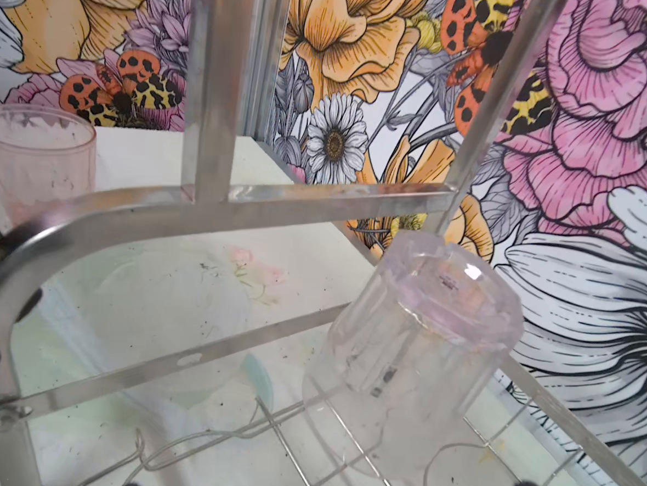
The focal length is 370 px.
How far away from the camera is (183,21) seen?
54.6cm

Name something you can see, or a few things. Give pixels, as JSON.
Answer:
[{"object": "upturned clear plastic cup", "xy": [415, 355]}, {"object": "shiny chrome wire dish rack", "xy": [301, 190]}]

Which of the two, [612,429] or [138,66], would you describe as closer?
[612,429]

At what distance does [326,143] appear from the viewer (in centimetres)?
54.5

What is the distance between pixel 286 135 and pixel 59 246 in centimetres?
53.6

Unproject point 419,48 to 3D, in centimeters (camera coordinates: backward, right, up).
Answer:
(-41.2, 10.0, 18.6)

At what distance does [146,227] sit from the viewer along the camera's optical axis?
0.12 metres

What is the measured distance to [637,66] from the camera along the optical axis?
0.27 meters

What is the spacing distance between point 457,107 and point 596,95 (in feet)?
0.39

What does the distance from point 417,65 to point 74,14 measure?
40.6cm

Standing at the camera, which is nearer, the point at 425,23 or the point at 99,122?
the point at 425,23

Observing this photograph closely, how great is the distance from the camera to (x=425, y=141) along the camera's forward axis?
1.351 feet

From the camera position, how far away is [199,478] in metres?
0.19

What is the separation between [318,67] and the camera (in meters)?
0.54

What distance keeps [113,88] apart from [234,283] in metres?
0.37

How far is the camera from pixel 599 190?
0.29 m

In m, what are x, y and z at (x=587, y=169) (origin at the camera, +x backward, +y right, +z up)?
(-0.293, 0.205, 0.051)

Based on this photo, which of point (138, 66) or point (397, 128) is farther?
point (138, 66)
